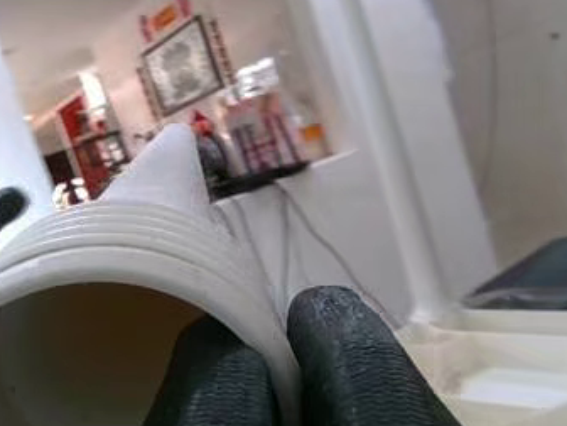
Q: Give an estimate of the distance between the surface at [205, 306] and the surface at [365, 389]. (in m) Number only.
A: 0.019
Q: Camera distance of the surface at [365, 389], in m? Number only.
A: 0.069
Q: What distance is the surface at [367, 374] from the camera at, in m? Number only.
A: 0.071
